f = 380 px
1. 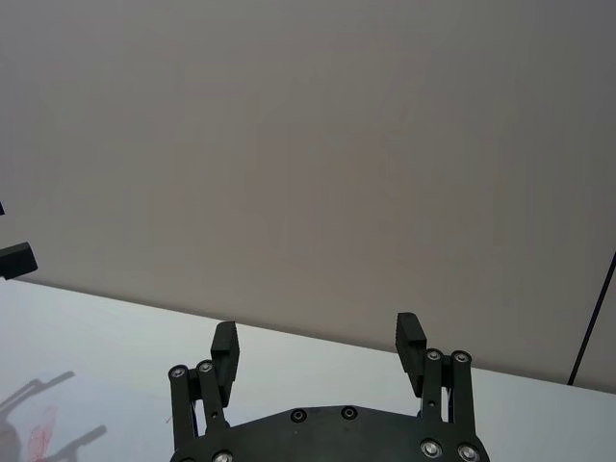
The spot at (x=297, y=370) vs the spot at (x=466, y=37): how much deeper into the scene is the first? 9.4cm.
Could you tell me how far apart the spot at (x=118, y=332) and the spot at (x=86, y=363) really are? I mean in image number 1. 4.7cm.
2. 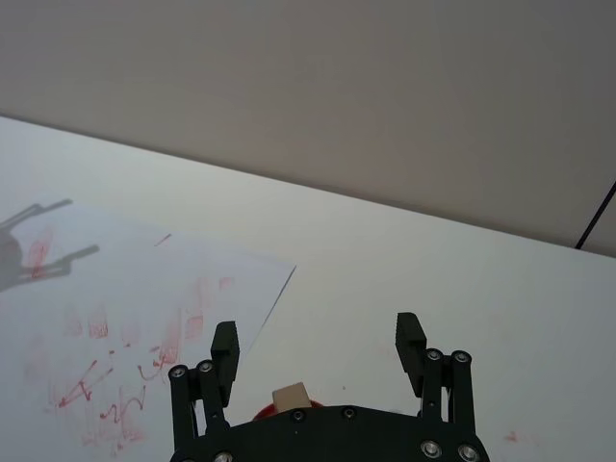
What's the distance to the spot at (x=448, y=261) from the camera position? 33.6cm.
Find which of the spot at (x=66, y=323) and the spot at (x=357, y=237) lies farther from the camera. The spot at (x=357, y=237).
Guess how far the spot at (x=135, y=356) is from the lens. 27.0cm.
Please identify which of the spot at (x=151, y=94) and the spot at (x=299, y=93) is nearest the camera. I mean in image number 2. The spot at (x=299, y=93).
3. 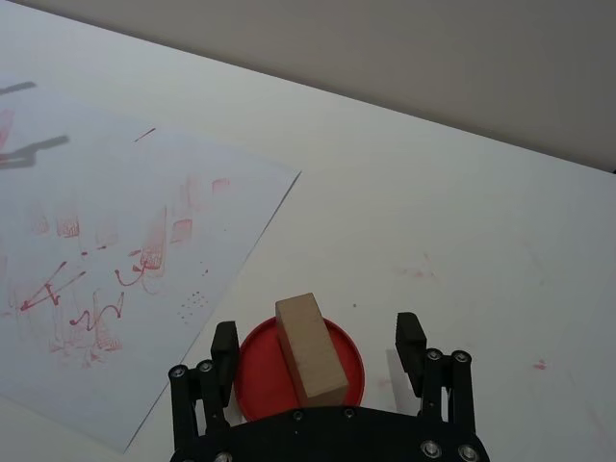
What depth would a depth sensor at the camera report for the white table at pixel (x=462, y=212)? 27.2cm.
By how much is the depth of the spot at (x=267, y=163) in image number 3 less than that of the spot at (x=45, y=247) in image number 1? 20.2cm.
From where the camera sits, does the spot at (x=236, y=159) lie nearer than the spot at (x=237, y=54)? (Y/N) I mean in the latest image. Y.
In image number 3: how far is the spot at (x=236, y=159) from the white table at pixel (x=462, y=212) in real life 17.1cm.
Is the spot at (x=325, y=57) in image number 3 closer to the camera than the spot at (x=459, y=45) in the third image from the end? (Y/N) N.
